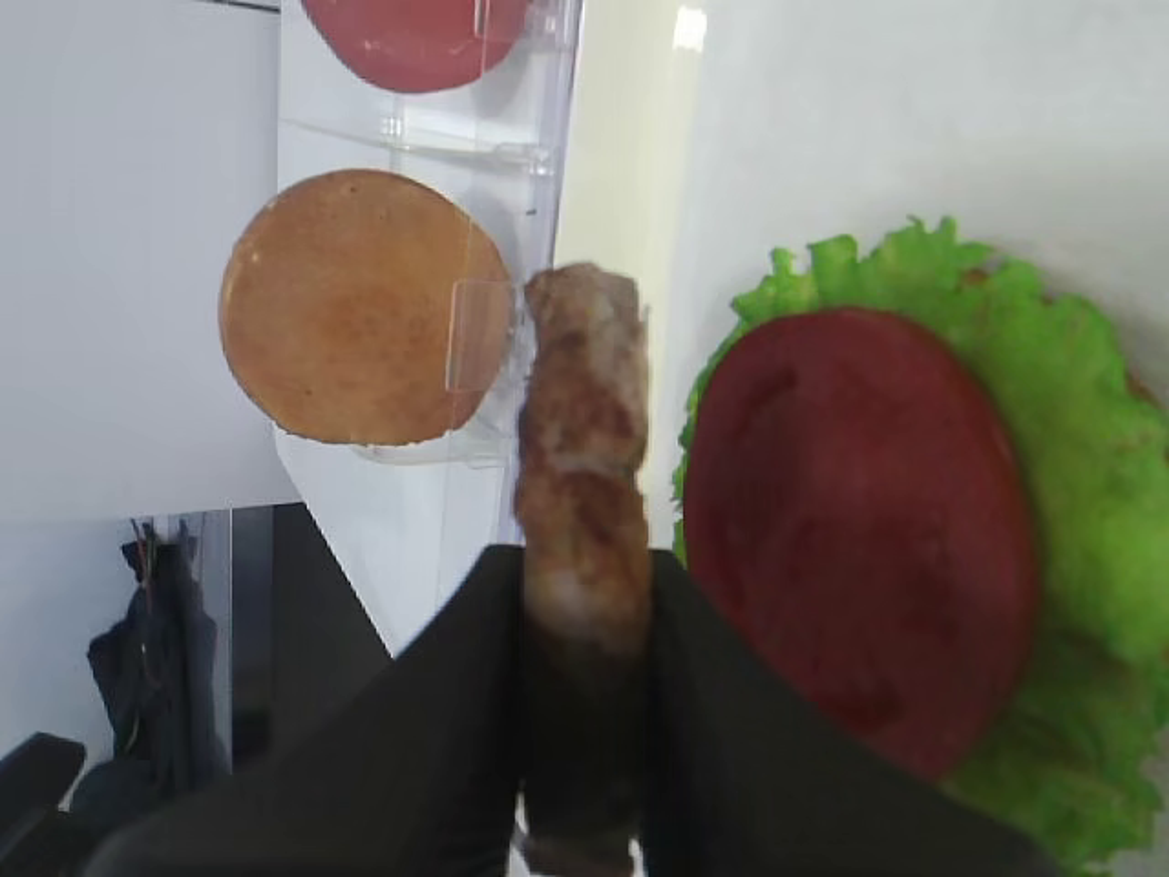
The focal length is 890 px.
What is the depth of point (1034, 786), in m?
0.13
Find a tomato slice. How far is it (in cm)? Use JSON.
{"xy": [859, 512], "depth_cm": 14.6}
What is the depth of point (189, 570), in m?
1.20
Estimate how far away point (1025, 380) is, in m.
0.13
